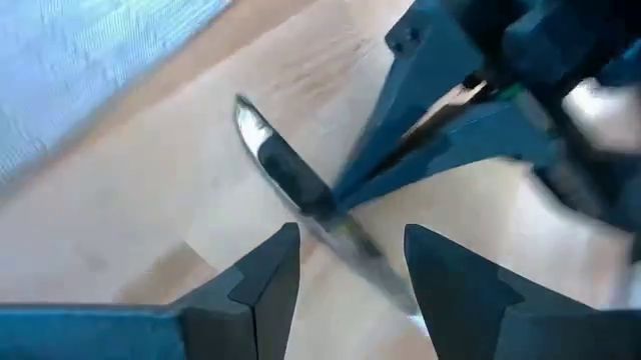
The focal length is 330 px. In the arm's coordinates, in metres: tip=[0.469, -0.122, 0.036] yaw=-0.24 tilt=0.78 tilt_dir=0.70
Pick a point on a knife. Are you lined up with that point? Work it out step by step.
Knife: pixel (305, 194)
Where the gripper would land, going straight down: (301, 245)
Offset right in the picture ≈ 0.001 m
Offset up in the picture ≈ 0.023 m
Picture right, in the arm's axes = (cos(yaw), sin(yaw)) = (cos(-0.24), sin(-0.24)) = (0.971, -0.238)
Picture up, in the arm's axes = (-sin(yaw), cos(yaw)) = (0.238, 0.971)
Move = offset right · picture right + offset up · picture up = 0.001 · (0.971, -0.238) + 0.023 · (0.238, 0.971) = (0.006, 0.022) m
New position = tip + move = (0.469, -0.122) + (0.006, 0.022) = (0.475, -0.100) m
Distance to move = √(0.006² + 0.022²) = 0.023 m
Lined up (within 0.02 m)? 0.023 ≥ 0.02, so no
